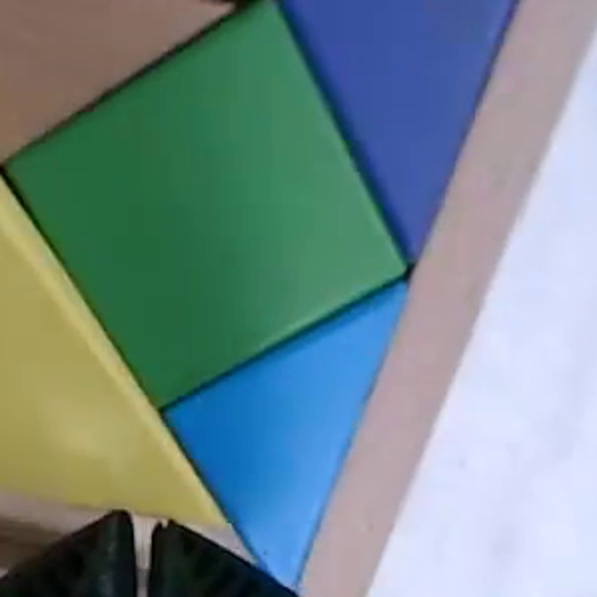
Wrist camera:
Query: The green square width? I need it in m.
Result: 0.035m
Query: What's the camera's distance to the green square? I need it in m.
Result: 0.105m
